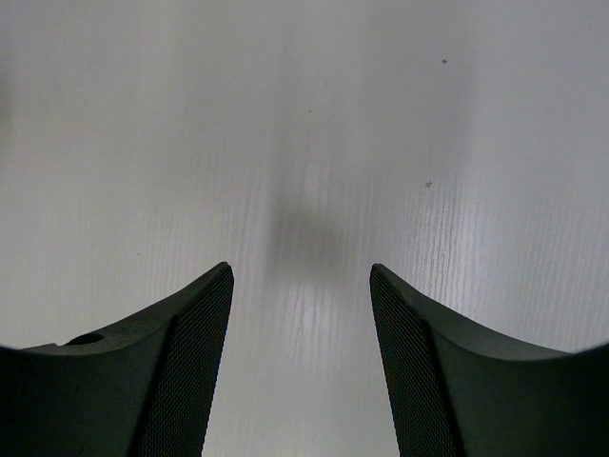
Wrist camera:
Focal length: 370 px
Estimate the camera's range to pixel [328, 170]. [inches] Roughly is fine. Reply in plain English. The range from the camera to pixel [328, 170] is 9 in.
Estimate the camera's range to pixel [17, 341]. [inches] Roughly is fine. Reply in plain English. The range from the camera to pixel [17, 341] is 10 in.
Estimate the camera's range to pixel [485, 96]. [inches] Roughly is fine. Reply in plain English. The range from the camera to pixel [485, 96] is 8 in.
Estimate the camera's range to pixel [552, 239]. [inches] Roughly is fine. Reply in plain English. The range from the camera to pixel [552, 239] is 8 in.
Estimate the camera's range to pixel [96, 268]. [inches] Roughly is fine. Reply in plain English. The range from the camera to pixel [96, 268] is 10 in.
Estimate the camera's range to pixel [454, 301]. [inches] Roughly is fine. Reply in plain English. The range from the camera to pixel [454, 301] is 9 in.
